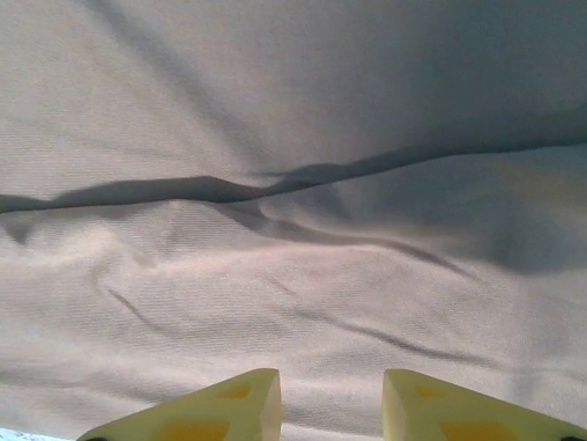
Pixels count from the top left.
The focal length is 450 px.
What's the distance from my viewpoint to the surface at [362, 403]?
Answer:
0.143 metres.
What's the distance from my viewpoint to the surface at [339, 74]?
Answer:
0.106 metres.
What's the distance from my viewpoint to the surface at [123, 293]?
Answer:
0.154 metres.
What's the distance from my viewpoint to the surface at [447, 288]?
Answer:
0.119 metres.
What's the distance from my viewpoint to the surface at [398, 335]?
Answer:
0.129 metres.
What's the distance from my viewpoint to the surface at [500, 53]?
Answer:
0.094 metres.
